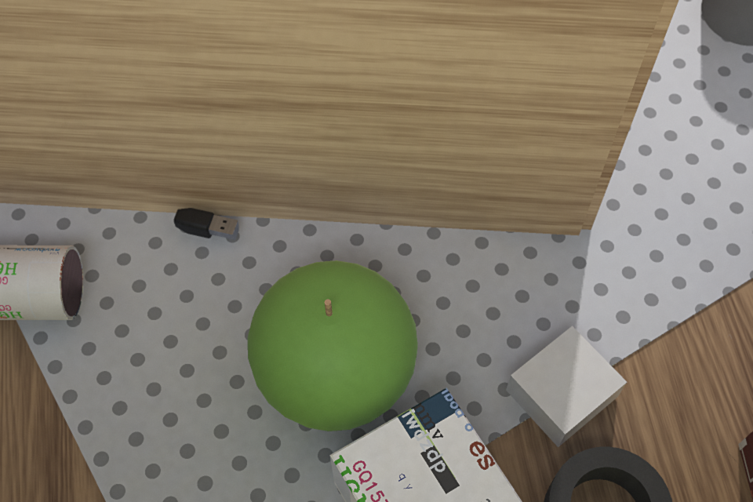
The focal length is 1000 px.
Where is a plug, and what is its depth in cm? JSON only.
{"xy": [205, 223], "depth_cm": 46.3}
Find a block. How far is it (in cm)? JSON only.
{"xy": [565, 386], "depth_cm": 41.7}
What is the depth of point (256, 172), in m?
0.440
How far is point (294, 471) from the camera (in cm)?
42.0
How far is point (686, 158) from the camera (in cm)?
49.1
